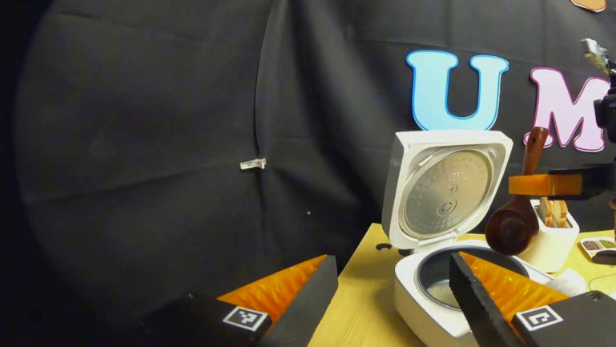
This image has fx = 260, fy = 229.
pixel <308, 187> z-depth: 91.8 cm.
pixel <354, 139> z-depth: 80.3 cm.
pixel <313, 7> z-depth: 71.3 cm.
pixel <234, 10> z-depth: 63.2 cm.
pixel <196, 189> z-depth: 70.8 cm.
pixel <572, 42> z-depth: 38.5 cm.
